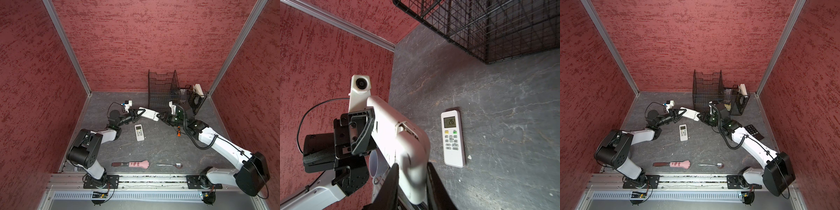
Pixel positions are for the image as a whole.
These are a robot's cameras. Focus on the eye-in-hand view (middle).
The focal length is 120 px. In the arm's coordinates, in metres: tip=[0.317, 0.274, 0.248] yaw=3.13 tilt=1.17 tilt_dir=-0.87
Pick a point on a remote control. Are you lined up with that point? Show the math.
Remote control: at (453, 143)
Going straight down, the gripper lands at: (409, 169)
Offset right in the image ≈ -0.115 m (measured in the arm's xy plane; from this camera angle, the point appears right of the landing spot)
Offset up in the image ≈ 0.015 m
Image right, in the arm's axes = (cos(yaw), sin(yaw)) = (cos(3.13), sin(3.13)) = (-1.000, 0.012)
Image up, in the arm's axes = (-sin(yaw), cos(yaw)) = (-0.012, -1.000)
Move = offset right × image right + offset up × image up = -0.115 × (-1.000, 0.012) + 0.015 × (-0.012, -1.000) = (0.115, -0.016) m
Goal = tip + move = (0.317, 0.274) + (0.115, -0.016) = (0.432, 0.258) m
Length of the move = √(0.115² + (-0.016)²) = 0.116 m
Lined up (within 0.02 m)? 0.116 ≥ 0.02, so no
